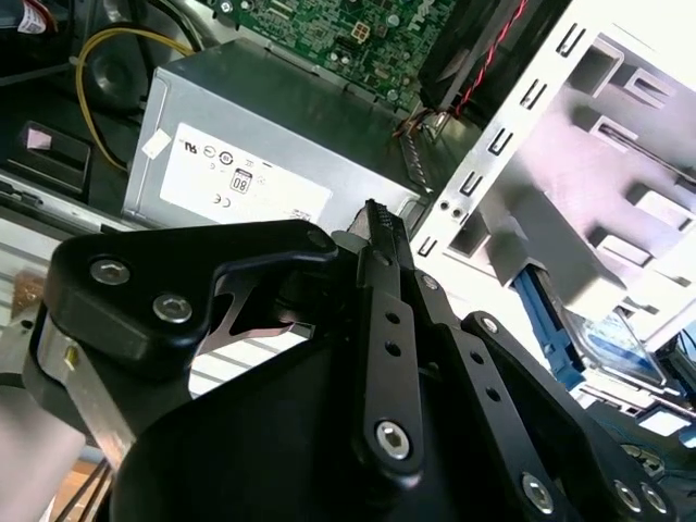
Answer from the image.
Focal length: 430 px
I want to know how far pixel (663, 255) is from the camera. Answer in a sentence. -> The depth is 0.394 m.
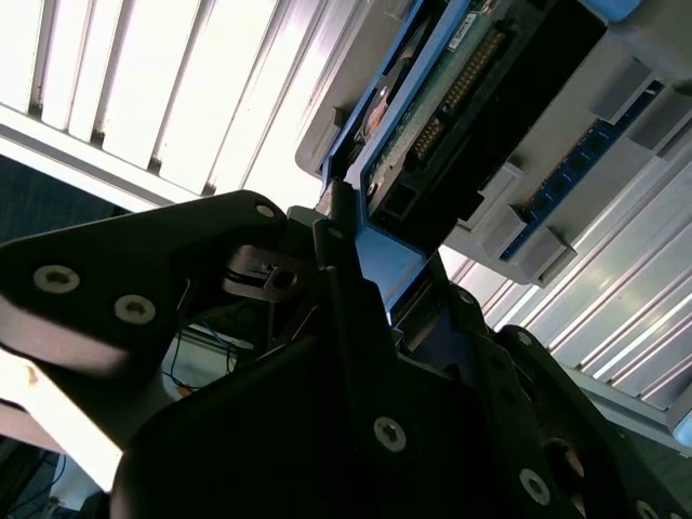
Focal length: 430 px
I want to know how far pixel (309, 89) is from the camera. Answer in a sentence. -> The depth is 0.268 m.
